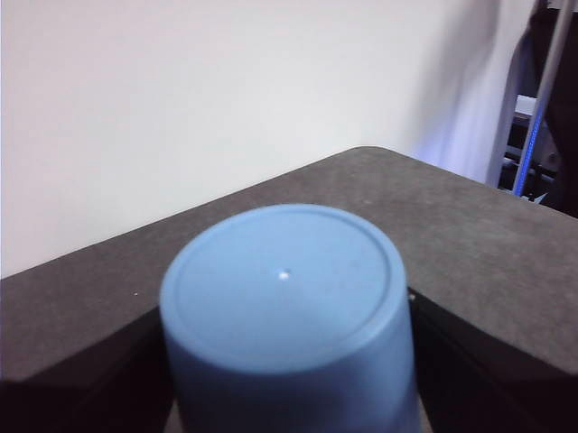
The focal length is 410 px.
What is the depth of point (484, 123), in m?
1.175
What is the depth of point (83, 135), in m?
0.521
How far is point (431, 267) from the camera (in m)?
0.522
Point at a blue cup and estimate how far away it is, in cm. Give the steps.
Position in the image: (285, 308)
Endpoints: (165, 335), (408, 313)
Apparent span = sqrt((408 - 165)^2 + (335 - 313)^2) = 244 px
Real span: about 5.0 cm
Depth = focal length * real span / apparent span = 410 * 5.0 / 244 = 8.4 cm
